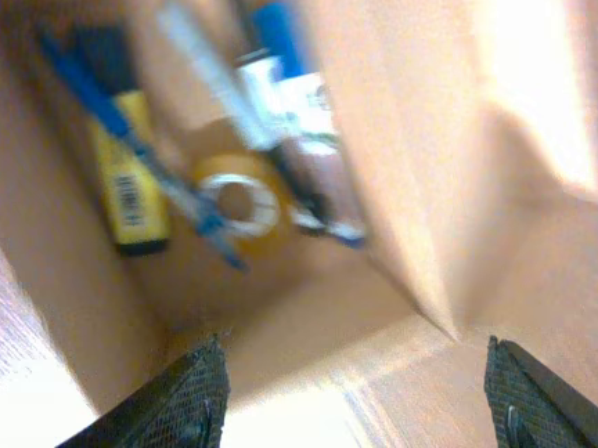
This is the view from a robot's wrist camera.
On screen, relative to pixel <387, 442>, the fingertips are higher.
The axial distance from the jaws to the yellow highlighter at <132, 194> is 5.4 inches.
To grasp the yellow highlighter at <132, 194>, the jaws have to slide left.
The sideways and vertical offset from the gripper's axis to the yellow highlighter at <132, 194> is 4.6 inches left and 0.9 inches down.
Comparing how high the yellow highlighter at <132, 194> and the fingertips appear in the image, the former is higher.
